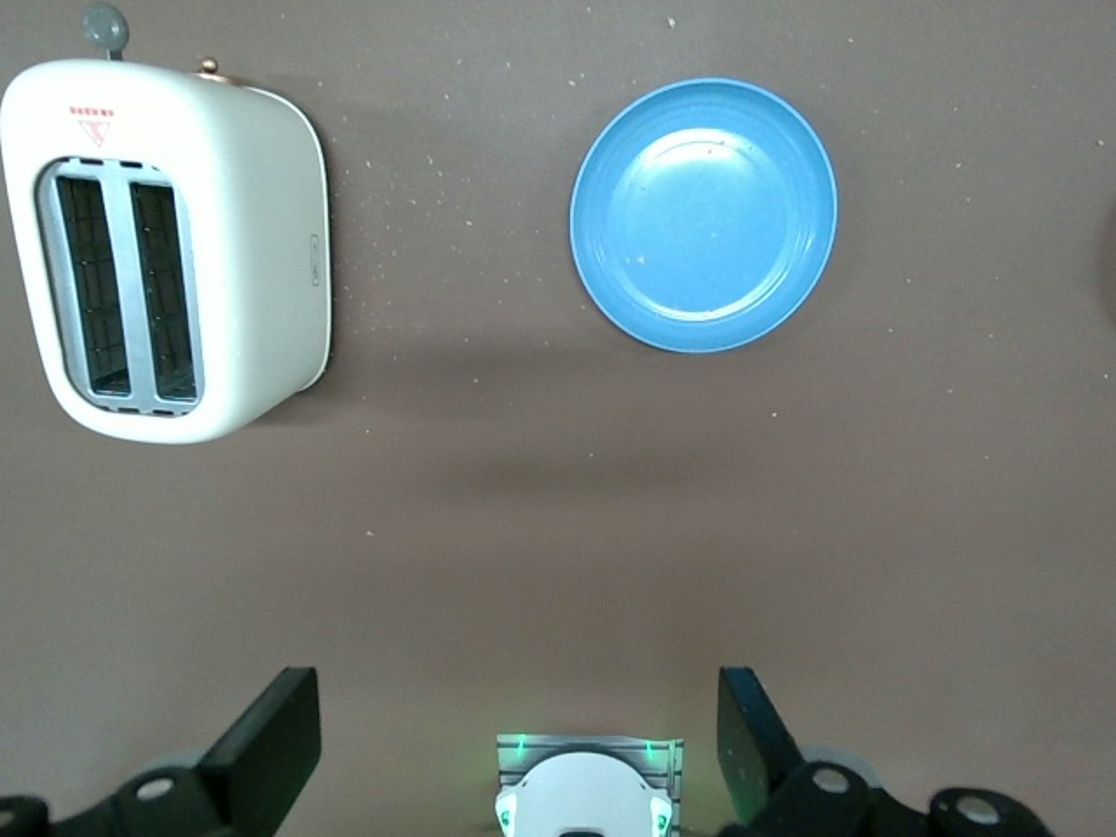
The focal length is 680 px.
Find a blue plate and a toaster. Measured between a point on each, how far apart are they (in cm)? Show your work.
Blue plate: at (703, 213), depth ≈ 51.9 cm
Toaster: at (168, 196), depth ≈ 41.0 cm
Gap in the image plane ≈ 35.1 cm
Depth gap = 51.9 - 41.0 = 10.9 cm
Straight-line distance = sqrt(gap in the image plane^2 + depth gap^2) = sqrt(35.1^2 + 10.9^2) = 36.8 cm
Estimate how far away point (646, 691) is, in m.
0.680
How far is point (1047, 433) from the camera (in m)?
0.578
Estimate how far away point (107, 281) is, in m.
0.429
